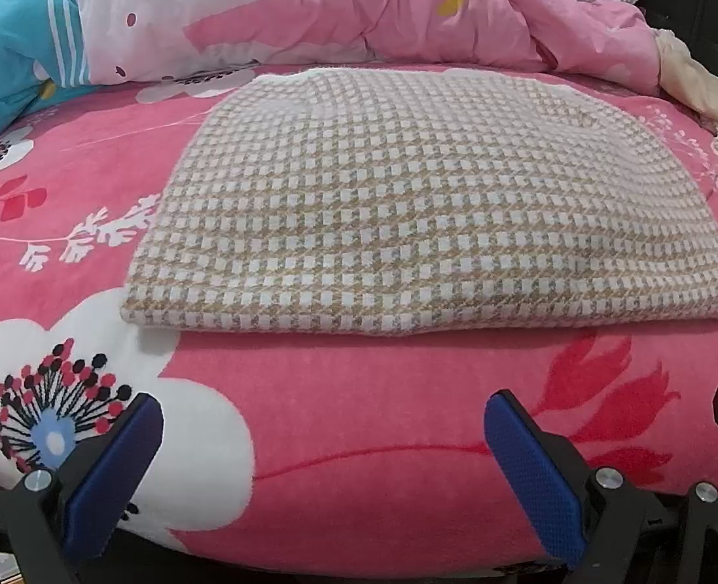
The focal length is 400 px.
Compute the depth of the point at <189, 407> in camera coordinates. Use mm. 204 mm.
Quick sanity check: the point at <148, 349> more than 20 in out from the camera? No.
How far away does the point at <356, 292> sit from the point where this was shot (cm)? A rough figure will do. 23 cm.
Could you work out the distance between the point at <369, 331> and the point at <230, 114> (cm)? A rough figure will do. 23 cm.
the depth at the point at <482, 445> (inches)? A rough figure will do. 8 in.
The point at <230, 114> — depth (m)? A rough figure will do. 0.32 m.
